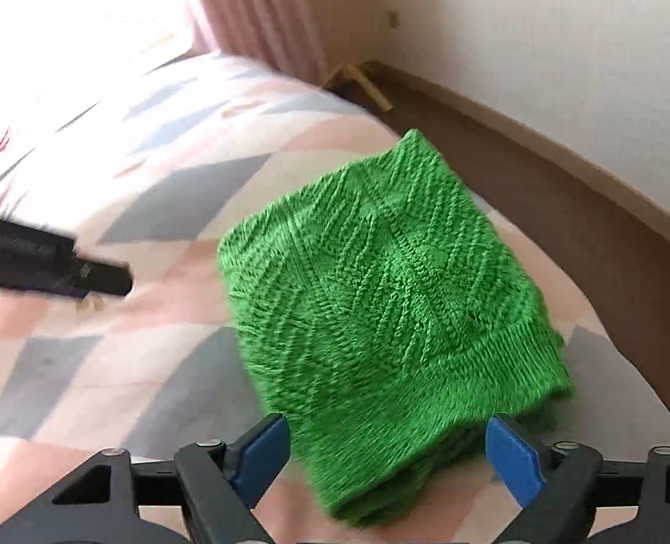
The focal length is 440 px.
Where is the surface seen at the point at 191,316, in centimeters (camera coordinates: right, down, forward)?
(-12.6, 3.6, 37.2)

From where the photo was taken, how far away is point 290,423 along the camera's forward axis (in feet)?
0.78

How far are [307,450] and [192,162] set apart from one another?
0.43m

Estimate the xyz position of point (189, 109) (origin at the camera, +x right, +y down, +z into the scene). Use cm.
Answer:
(-27.4, -30.5, 75.6)

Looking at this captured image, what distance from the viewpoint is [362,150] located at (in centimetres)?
49.1

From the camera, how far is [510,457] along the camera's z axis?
0.325ft

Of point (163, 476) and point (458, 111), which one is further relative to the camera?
point (458, 111)

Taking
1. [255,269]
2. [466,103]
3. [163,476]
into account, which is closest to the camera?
[163,476]

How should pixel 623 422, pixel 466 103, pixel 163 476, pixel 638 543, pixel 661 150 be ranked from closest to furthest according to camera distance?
pixel 638 543
pixel 163 476
pixel 623 422
pixel 661 150
pixel 466 103

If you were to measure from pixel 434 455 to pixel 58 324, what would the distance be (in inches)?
17.19

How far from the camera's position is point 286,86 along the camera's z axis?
0.71 metres

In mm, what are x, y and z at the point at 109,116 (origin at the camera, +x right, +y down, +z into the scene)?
(-582, -406, 981)

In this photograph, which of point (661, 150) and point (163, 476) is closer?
point (163, 476)

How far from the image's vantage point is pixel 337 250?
320mm

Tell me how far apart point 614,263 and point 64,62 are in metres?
2.92

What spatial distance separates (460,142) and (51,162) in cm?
134.5

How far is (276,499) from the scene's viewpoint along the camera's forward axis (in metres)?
0.24

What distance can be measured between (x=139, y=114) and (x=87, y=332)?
65.7cm

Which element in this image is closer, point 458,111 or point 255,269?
point 255,269

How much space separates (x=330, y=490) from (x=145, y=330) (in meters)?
0.25

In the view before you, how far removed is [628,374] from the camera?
24.1 cm

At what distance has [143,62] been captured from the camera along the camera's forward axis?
6.468ft

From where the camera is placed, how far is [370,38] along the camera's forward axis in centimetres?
199.3
